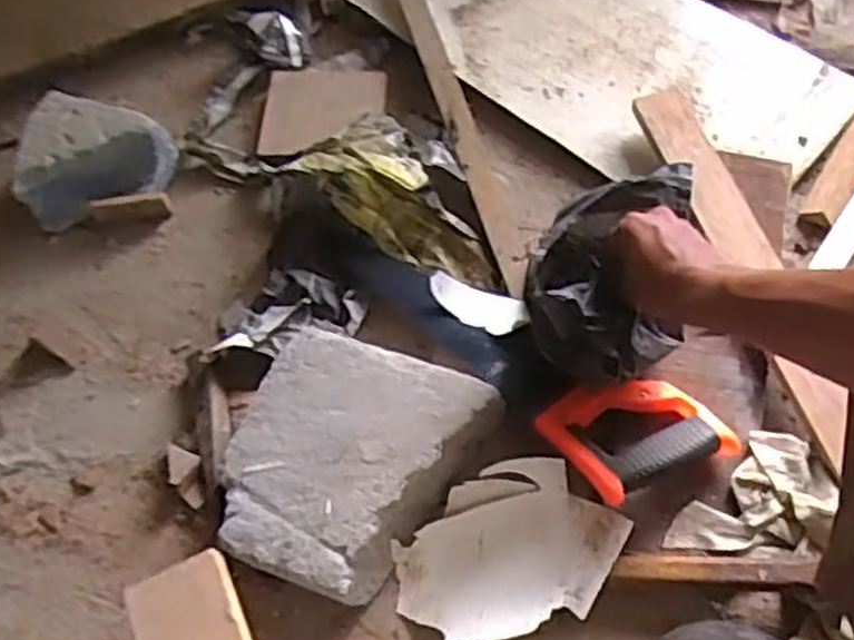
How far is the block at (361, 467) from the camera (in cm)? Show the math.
Endpoints: (404, 354), (290, 583)
Physical size ~ 21.3 cm
Size in pixels = sqrt((404 - 290)**2 + (583 - 354)**2) = 256 px
Focal length ~ 880 px
Depth = focal length * physical size / size in pixels = 880 * 21.3 / 256 = 73.2 cm
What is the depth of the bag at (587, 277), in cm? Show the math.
Endpoints: (609, 182), (609, 384)
Physical size ~ 16.2 cm
Size in pixels = 384 - 182 = 202 px
Depth = focal length * physical size / size in pixels = 880 * 16.2 / 202 = 70.6 cm
